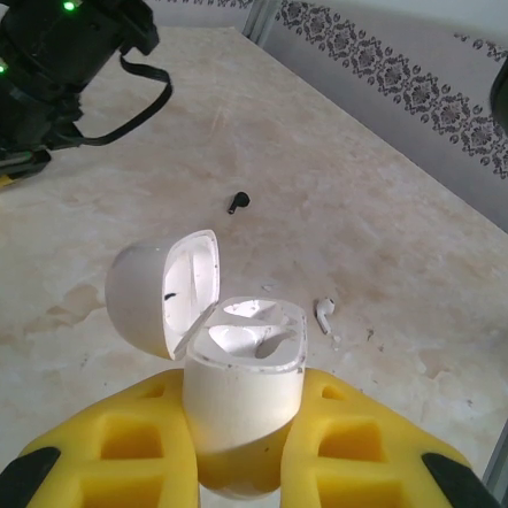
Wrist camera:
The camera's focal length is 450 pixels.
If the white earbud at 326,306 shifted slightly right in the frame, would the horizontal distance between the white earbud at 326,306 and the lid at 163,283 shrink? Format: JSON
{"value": "no"}
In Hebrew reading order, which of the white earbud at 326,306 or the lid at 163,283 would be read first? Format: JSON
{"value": "the white earbud"}
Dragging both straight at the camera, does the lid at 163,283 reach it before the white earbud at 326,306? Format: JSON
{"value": "yes"}
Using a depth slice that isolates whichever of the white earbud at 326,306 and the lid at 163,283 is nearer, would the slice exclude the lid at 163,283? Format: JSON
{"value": "no"}
